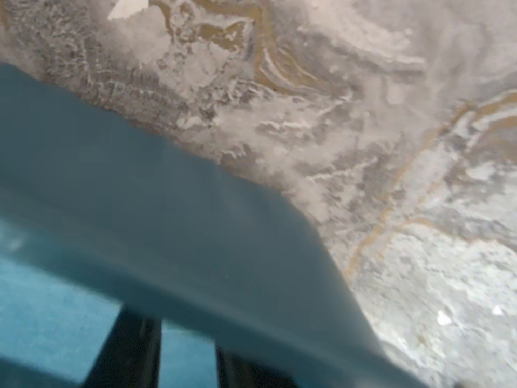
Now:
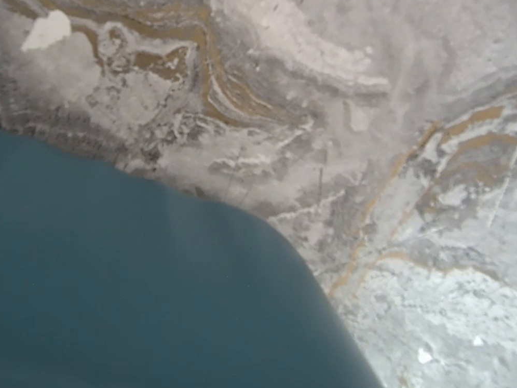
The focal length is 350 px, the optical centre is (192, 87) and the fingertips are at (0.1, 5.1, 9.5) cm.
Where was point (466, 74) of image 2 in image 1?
[502, 57]
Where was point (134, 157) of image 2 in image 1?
[193, 114]
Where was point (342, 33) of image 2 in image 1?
[385, 15]
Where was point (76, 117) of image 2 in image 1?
[147, 77]
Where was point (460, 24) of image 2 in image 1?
[498, 11]
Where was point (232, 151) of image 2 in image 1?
[278, 115]
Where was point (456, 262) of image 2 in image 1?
[480, 233]
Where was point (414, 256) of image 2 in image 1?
[439, 224]
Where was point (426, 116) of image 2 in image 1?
[460, 94]
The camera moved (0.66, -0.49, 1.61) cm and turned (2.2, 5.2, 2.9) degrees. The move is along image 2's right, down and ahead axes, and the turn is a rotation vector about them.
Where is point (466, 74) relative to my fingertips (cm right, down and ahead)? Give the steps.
In image 1: (502, 57)
Lens distortion: small
Corrected for the turn = (502, 57) rotated by (-2.2, -5.2, -2.9) degrees = (447, 58)
Shift in x = 447 − 466 = -19 px
Pixels from centre = 447 − 192 = 255 px
Depth = (focal length × move right − pixels from centre × move ahead) / shift = (350 × 0.66 − 255 × 1.61) / (-19) = (231 − 410.55) / (-19) = -179.55 / (-19) = 9.5 cm
Right of the camera = (x − centre x) × depth / focal length = (466 − 192) × 9.5 / 350 = 7.4 cm
Down from the camera = (y − centre y) × depth / focal length = (74 − 87) × 9.5 / 350 = -0.4 cm
From the fingertips = (right, down, depth) − fingertips = (7.4, -0.4, 9.5) − (0.1, 5.1, 9.5) = (7.3, -5.5, 0.0) cm
Between the fingers? no
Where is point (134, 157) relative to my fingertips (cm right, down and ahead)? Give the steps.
In image 1: (193, 114)
Lens distortion: small
Corrected for the turn = (193, 114) rotated by (-2.2, -5.2, -2.9) degrees = (163, 128)
Shift in x = 163 − 134 = 29 px
Pixels from centre = 163 − 192 = -29 px
Depth = (focal length × move right − pixels from centre × move ahead) / shift = (350 × 0.66 − (-29) × 1.61) / 29 = (231 − (-46.69)) / 29 = 277.69 / 29 = 9.6 cm
Right of the camera = (x − centre x) × depth / focal length = (134 − 192) × 9.6 / 350 = -1.6 cm
Down from the camera = (y − centre y) × depth / focal length = (157 − 87) × 9.6 / 350 = 1.9 cm
From the fingertips = (right, down, depth) − fingertips = (-1.6, 1.9, 9.6) − (0.1, 5.1, 9.5) = (-1.7, -3.2, 0.1) cm
Between the fingers? no
